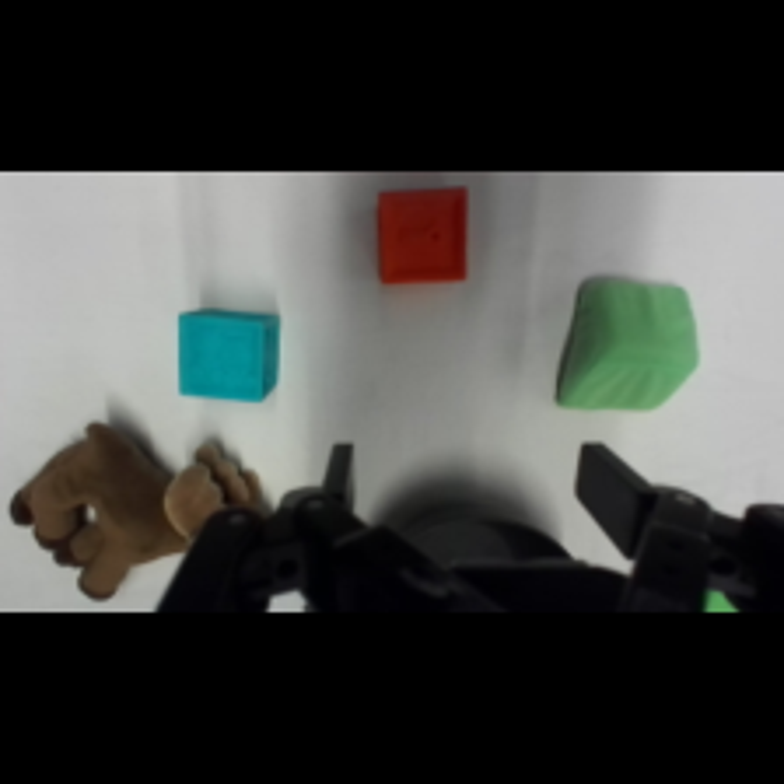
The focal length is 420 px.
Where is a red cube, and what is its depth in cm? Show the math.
Location: (421, 236)
Endpoints: (379, 236), (463, 236)
Size in pixels = 463 − 379 = 84 px
Real size ≈ 5.3 cm
Depth = focal length × real size / size in pixels = 420 × 5.3 / 84 = 26.5 cm
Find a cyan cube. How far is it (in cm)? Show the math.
Location: (225, 355)
Endpoints: (229, 313), (229, 397)
Size in pixels = 397 − 313 = 84 px
Real size ≈ 5.7 cm
Depth = focal length × real size / size in pixels = 420 × 5.7 / 84 = 28.5 cm
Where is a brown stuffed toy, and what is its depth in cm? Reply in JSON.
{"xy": [141, 516], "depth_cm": 31.5}
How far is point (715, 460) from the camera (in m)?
0.366
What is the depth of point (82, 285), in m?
0.320
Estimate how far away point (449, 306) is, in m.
0.329
